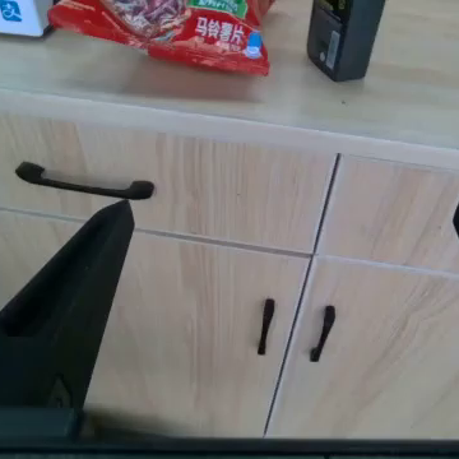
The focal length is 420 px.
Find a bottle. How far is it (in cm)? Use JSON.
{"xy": [344, 36], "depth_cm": 35.2}
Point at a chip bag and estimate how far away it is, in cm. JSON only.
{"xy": [166, 26], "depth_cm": 31.2}
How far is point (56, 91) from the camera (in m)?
0.34
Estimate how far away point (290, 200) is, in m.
0.39
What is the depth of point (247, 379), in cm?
72.9
